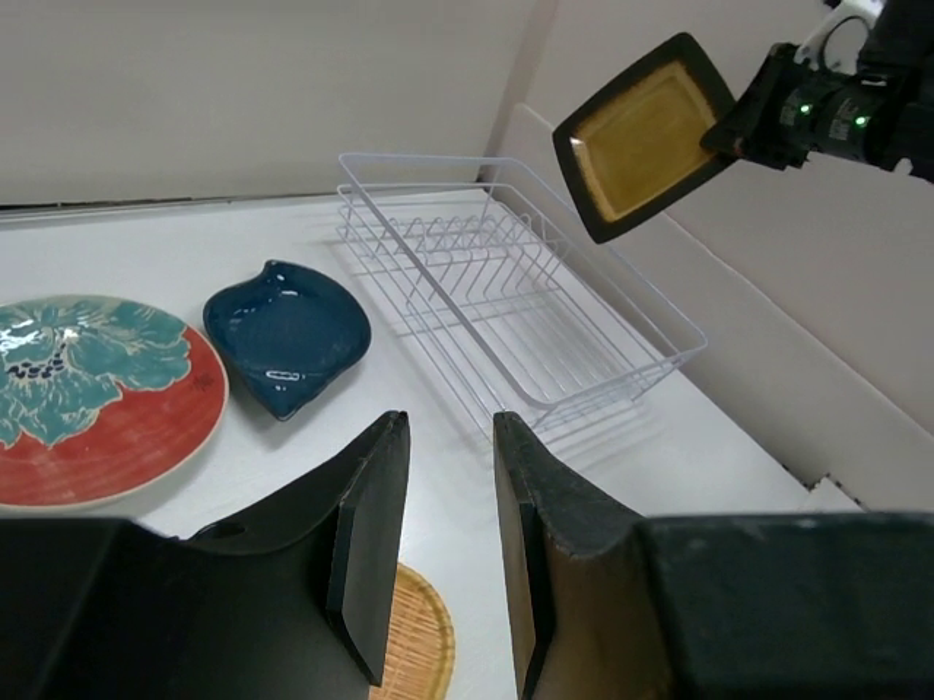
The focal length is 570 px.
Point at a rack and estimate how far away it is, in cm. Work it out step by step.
Position in the image: (477, 273)
Edges: (364, 155), (620, 410)
Apparent size = √((620 - 364)² + (410 - 155)²) = 361 px
Actual size ≈ 52.4 cm
Distance = focal length × actual size / apparent size = 570 × 52.4 / 361 = 82.7 cm
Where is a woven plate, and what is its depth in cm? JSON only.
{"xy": [419, 655], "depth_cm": 40.9}
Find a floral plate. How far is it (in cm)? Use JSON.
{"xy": [114, 390], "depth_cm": 46.7}
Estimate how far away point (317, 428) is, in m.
0.528
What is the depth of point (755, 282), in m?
0.770
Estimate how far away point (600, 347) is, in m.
0.798
